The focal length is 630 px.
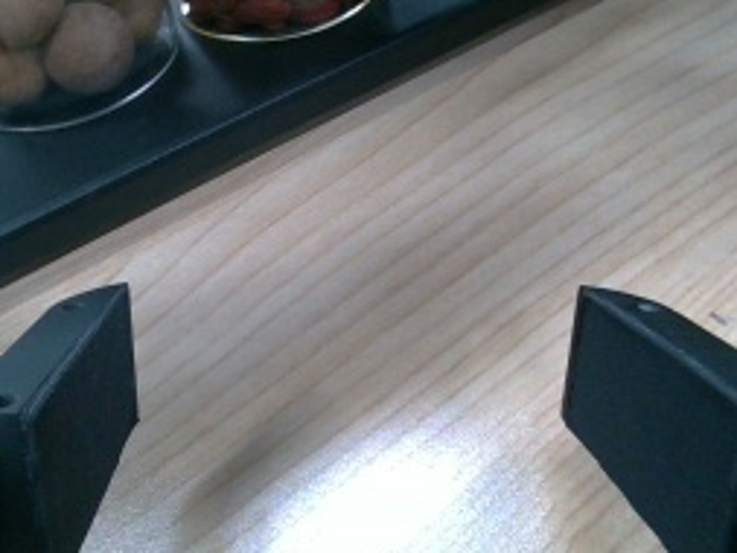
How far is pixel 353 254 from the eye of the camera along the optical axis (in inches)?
6.35

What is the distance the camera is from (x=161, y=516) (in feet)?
0.40

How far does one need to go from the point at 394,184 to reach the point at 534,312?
5.2 centimetres

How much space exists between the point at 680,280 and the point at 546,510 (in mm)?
66

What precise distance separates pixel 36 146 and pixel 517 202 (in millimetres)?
134

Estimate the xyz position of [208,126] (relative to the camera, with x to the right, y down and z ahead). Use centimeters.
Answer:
(-4.2, -3.9, 16.1)

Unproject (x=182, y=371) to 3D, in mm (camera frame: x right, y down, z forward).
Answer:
(-43, 22, 142)

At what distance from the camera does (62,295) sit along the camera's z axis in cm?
15.5

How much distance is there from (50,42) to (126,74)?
22mm

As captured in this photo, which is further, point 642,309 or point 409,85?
point 409,85

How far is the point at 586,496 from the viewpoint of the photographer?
0.13m

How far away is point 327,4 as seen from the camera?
0.20 m

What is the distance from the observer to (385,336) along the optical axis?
5.80 inches

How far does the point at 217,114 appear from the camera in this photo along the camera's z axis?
0.584 ft

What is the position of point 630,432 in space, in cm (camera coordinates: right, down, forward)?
(3.6, 2.2, 9.2)

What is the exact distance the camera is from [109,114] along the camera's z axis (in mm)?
179

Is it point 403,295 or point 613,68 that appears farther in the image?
point 613,68

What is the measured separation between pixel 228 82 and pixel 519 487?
0.14 meters

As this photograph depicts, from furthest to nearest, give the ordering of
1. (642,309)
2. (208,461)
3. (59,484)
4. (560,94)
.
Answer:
(560,94)
(208,461)
(642,309)
(59,484)

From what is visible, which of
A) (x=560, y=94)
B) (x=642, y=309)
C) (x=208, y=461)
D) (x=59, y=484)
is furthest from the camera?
(x=560, y=94)

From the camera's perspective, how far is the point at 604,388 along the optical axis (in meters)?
0.10

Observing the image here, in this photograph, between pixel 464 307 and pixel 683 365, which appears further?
pixel 464 307
